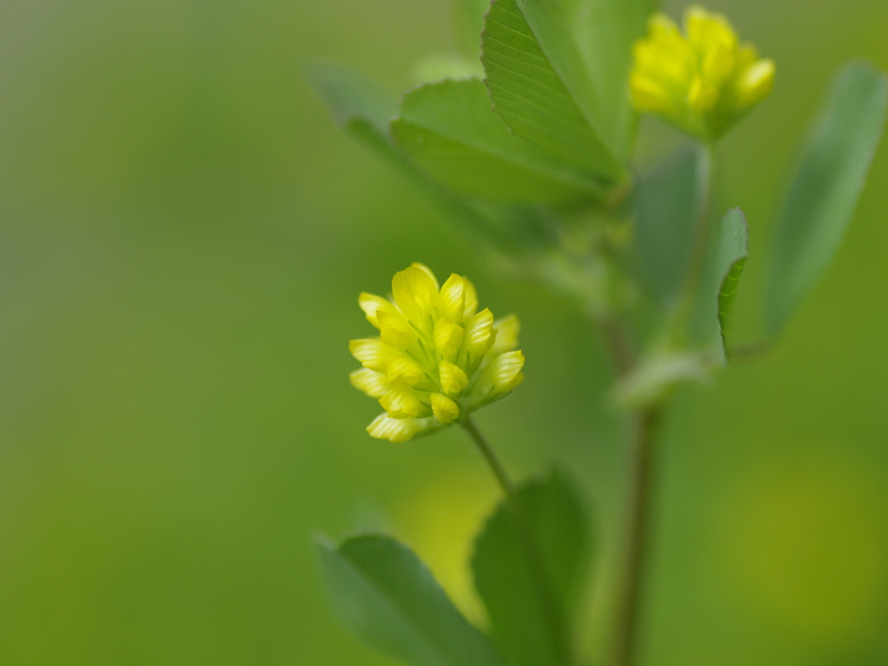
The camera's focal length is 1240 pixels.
Q: How far from the camera would you say the yellow clover flower at (x=433, y=355) is?
A: 0.054 m.
Q: How far into the scene is the narrow green leaflet at (x=479, y=148), counting from the camera?
A: 0.061 m.
Q: Let me check the distance from the yellow clover flower at (x=433, y=355) to the yellow petal at (x=415, y=296).
A: 0.003 m.
Q: How far is the yellow petal at (x=415, y=296) from me, looking through this camera?
A: 0.054 m.
